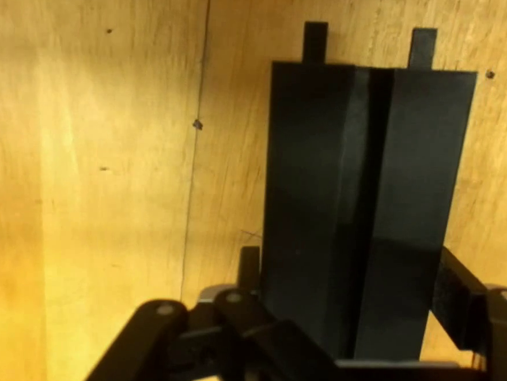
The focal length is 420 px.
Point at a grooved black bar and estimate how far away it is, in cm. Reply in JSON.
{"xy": [431, 93], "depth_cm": 12.9}
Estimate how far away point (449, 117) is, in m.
0.13
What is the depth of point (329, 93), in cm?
12.9
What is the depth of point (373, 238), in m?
0.14
